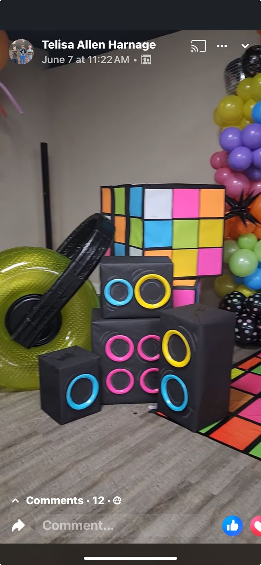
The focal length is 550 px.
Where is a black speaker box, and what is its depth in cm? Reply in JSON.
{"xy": [196, 365], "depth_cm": 268.1}
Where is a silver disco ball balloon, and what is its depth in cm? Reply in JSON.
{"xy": [233, 76], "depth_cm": 389.0}
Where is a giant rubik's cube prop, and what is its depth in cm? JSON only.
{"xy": [170, 229], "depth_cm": 330.5}
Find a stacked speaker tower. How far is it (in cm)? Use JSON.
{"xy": [131, 326], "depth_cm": 299.4}
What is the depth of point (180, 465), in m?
2.551
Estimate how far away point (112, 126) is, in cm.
523.2
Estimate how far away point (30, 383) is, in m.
3.208
